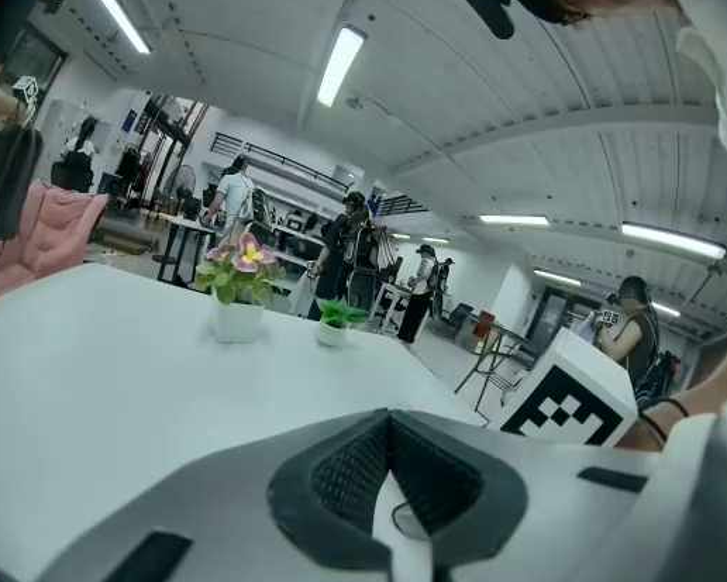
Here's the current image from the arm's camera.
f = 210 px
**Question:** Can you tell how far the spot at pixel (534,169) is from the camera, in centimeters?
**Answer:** That's 200.1 centimeters.

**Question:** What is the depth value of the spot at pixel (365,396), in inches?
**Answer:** 11.7 inches, roughly.

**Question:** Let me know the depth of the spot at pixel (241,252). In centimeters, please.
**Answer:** The depth is 26.7 centimeters.

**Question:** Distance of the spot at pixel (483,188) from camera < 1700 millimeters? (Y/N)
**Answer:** N

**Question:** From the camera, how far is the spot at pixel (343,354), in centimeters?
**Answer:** It's 41.2 centimeters away.

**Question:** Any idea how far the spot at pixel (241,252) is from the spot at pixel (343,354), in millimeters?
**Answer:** Straight line: 259 millimeters.

